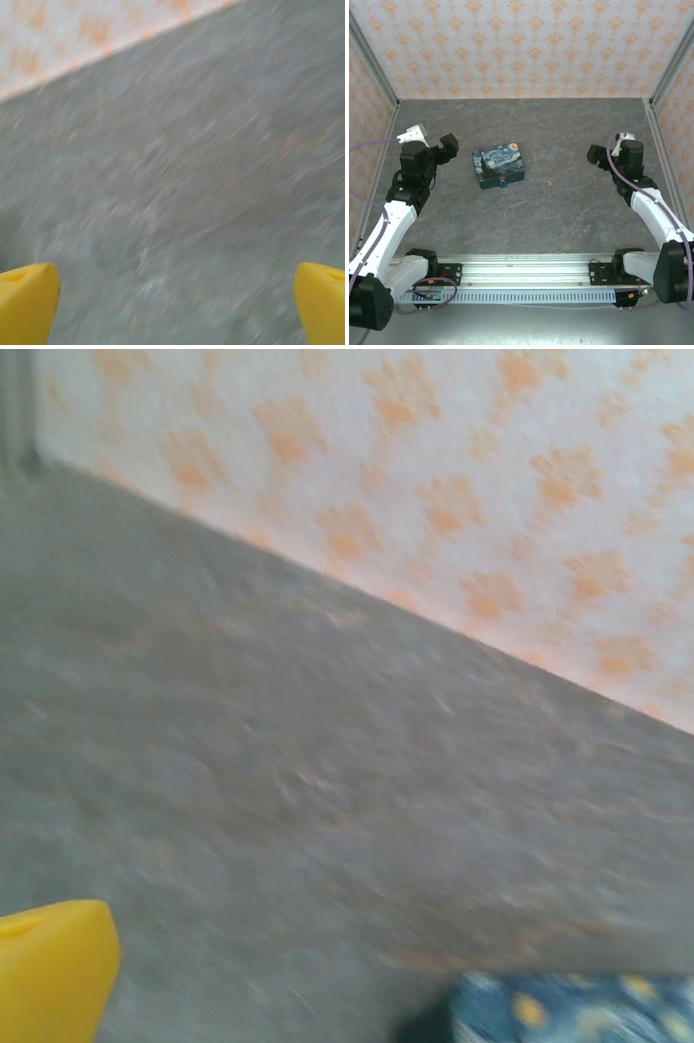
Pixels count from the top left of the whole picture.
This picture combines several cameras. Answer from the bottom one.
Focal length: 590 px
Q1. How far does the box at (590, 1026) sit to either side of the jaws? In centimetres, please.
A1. 8.5 right

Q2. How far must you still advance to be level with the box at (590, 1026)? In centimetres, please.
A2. 11.2

